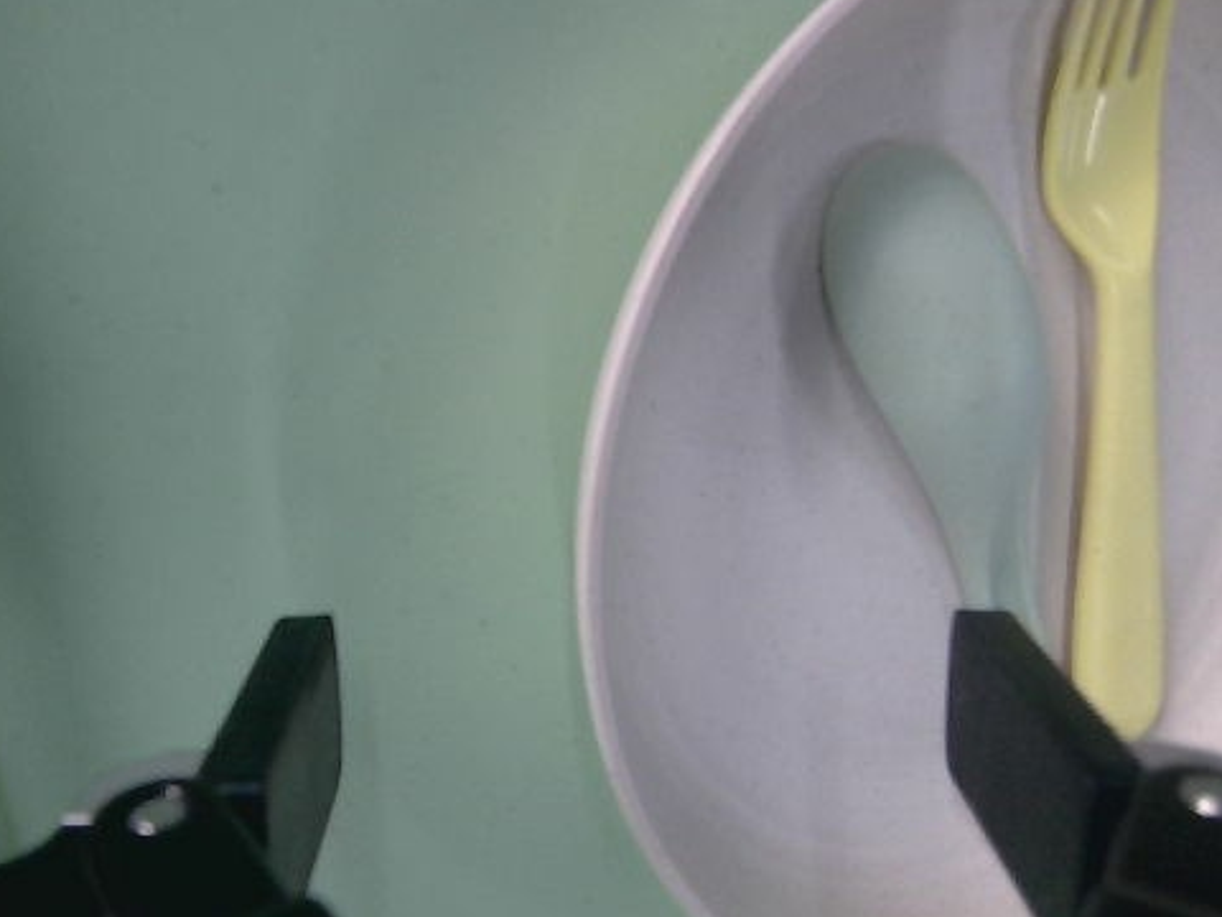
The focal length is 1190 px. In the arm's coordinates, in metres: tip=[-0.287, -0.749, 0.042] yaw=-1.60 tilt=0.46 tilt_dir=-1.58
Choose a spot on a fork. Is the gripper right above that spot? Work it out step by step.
Fork: at (1101, 138)
Where the gripper would land: (583, 612)
Error right in the picture: about 0.108 m
Error up in the picture: about 0.066 m
Picture right, in the arm's axes = (cos(yaw), sin(yaw)) = (cos(-1.60), sin(-1.60)) = (-0.029, -1.000)
Picture up, in the arm's axes = (-sin(yaw), cos(yaw)) = (1.000, -0.029)
Move = error right * picture right + error up * picture up = 0.108 * (-0.029, -1.000) + 0.066 * (1.000, -0.029) = (0.063, -0.110) m
Goal = tip + move = (-0.287, -0.749) + (0.063, -0.110) = (-0.224, -0.859) m
Distance to move = sqrt(0.063^2 + (-0.110)^2) = 0.127 m
Lined up (within 0.02 m)? 0.127 >= 0.02, so no
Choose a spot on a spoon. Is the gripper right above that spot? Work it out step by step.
Spoon: at (935, 322)
Where the gripper would land: (583, 612)
Error right in the picture: about 0.065 m
Error up in the picture: about 0.038 m
Picture right, in the arm's axes = (cos(yaw), sin(yaw)) = (cos(-1.60), sin(-1.60)) = (-0.029, -1.000)
Picture up, in the arm's axes = (-sin(yaw), cos(yaw)) = (1.000, -0.029)
Move = error right * picture right + error up * picture up = 0.065 * (-0.029, -1.000) + 0.038 * (1.000, -0.029) = (0.036, -0.066) m
Goal = tip + move = (-0.287, -0.749) + (0.036, -0.066) = (-0.251, -0.815) m
Distance to move = sqrt(0.036^2 + (-0.066)^2) = 0.075 m
Lined up (within 0.02 m)? 0.075 >= 0.02, so no
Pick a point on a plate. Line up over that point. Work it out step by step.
Plate: at (767, 589)
Where the gripper would land: (583, 612)
Error right in the picture: about 0.042 m
Error up in the picture: about -0.010 m
Picture right, in the arm's axes = (cos(yaw), sin(yaw)) = (cos(-1.60), sin(-1.60)) = (-0.029, -1.000)
Picture up, in the arm's axes = (-sin(yaw), cos(yaw)) = (1.000, -0.029)
Move = error right * picture right + error up * picture up = 0.042 * (-0.029, -1.000) + (-0.010) * (1.000, -0.029) = (-0.011, -0.042) m
Goal = tip + move = (-0.287, -0.749) + (-0.011, -0.042) = (-0.298, -0.791) m
Distance to move = sqrt((-0.011)^2 + (-0.042)^2) = 0.043 m
Lined up before moving (within 0.02 m)? 0.043 >= 0.02, so no
